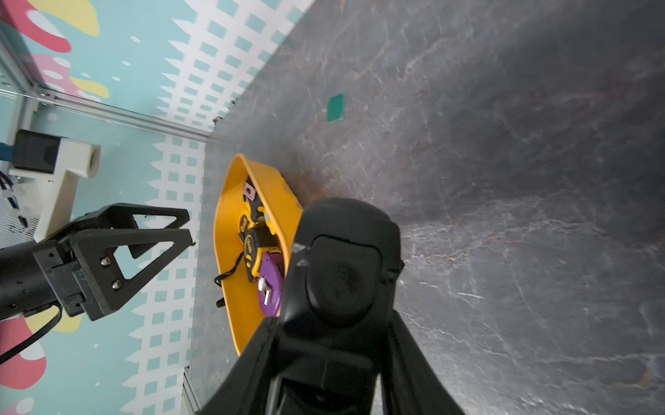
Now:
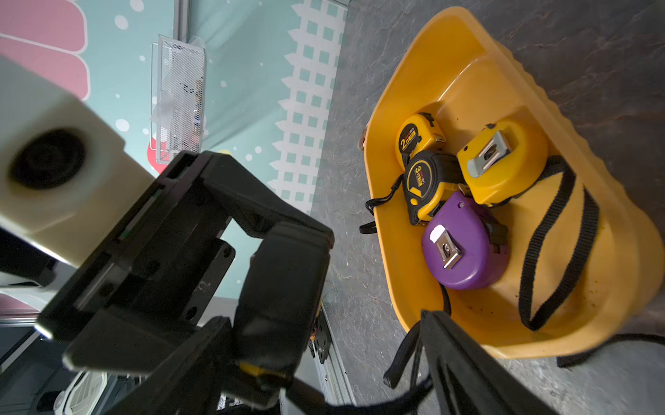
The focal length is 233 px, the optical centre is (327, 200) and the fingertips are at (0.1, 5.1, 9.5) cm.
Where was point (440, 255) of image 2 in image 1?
[263, 297]
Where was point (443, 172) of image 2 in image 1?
[258, 241]
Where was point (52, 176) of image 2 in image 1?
out of view
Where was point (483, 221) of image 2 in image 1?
[279, 265]
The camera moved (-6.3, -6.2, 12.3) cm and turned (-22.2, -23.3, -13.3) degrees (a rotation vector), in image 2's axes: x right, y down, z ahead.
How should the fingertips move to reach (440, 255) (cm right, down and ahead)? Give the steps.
Same point in image 1: (263, 297)
Lens distortion: small
Without the rotation = (263, 297) rotated by (22.2, 23.3, 13.3) degrees = (352, 195)
Disparity in x = 352 - 440 = -88 px
Pixels from centre = 352 - 327 = 25 px
Depth = (focal length · move right - pixels from centre · move ahead) / disparity = (233 · (-6.3) - 25 · 12.3) / (-88) = (-1467.9 - 307.5) / (-88) = -1775.4 / (-88) = 20.2 cm
Right of the camera ≈ 9.8 cm
Down from the camera ≈ 4.4 cm
From the fingertips = (right, down, depth) - fingertips = (9.8, 4.4, 20.2) - (0.1, 5.1, 9.5) = (9.7, -0.7, 10.7) cm
Would the fingertips close on that exact spot? no
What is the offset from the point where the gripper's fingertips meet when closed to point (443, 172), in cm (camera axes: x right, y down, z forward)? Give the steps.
Same point in image 1: (258, 241)
Lens distortion: small
Without the rotation = (258, 241) rotated by (22.2, 23.3, 13.3) degrees = (358, 144)
Disparity in x = 358 - 443 = -85 px
Pixels from centre = 358 - 327 = 31 px
Depth = (focal length · move right - pixels from centre · move ahead) / disparity = (233 · (-6.3) - 31 · 12.3) / (-85) = (-1467.9 - 381.3) / (-85) = -1849.2 / (-85) = 21.8 cm
Right of the camera = (x - centre x) · depth / focal length = (443 - 327) · 21.8 / 233 = 10.9 cm
Down from the camera = (y - centre y) · depth / focal length = (172 - 200) · 21.8 / 233 = -2.6 cm
From the fingertips = (right, down, depth) - fingertips = (10.9, -2.6, 21.8) - (0.1, 5.1, 9.5) = (10.8, -7.7, 12.3) cm
Would the fingertips close on that exact spot? no
